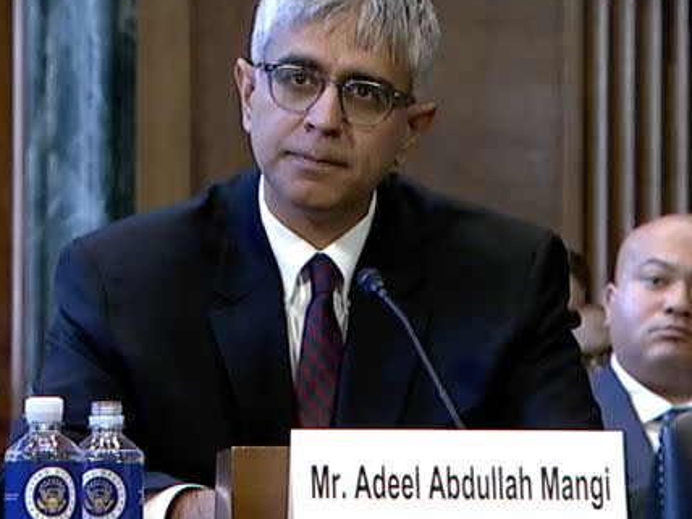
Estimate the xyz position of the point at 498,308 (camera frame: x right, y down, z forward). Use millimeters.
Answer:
(208, 66, 6146)

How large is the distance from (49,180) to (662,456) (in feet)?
15.9

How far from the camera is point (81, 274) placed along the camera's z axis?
6.03 m

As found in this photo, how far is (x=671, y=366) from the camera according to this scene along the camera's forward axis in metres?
8.64

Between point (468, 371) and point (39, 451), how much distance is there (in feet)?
3.56

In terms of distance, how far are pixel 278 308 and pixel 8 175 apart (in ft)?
16.7

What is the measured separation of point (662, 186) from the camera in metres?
10.6

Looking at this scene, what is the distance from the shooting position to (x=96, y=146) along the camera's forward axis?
33.3 ft

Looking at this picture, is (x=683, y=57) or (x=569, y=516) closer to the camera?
(x=569, y=516)

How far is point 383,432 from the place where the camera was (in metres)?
4.41

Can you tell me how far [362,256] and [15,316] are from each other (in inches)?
171

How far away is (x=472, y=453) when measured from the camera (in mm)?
4439

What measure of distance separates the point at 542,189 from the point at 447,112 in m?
0.29

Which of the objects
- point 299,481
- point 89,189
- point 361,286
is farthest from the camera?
point 89,189

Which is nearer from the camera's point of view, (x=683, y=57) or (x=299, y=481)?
(x=299, y=481)

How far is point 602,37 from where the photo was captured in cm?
1059

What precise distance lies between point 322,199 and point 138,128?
4.32 m

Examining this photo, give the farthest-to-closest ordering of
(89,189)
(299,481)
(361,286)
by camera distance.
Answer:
(89,189) > (361,286) > (299,481)

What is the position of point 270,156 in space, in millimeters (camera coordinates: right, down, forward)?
(-99, -136, 5928)

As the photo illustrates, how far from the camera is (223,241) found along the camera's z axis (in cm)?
621

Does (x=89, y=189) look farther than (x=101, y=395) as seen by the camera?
Yes

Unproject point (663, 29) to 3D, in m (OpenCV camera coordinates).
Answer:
(0.75, -0.54, 10.63)

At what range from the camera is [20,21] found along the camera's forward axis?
1028cm
